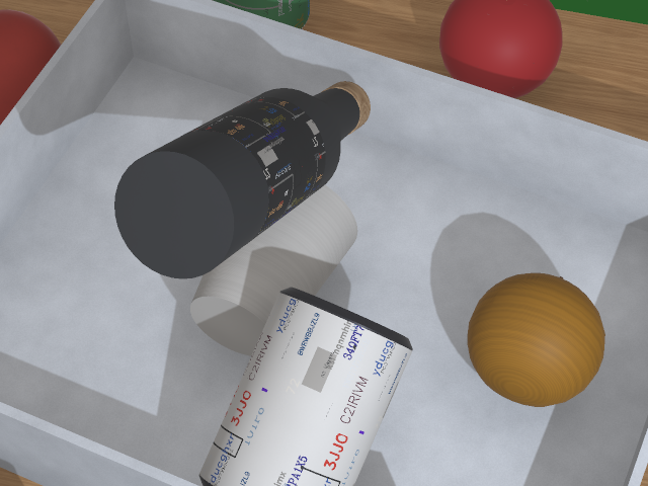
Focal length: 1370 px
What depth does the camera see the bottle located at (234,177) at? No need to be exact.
Roughly 24 in.
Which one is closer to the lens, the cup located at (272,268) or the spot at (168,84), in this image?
The cup located at (272,268) is the nearer one.
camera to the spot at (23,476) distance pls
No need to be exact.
Roughly 29 in from the viewpoint.
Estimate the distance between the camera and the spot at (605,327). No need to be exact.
Approximately 31 in.
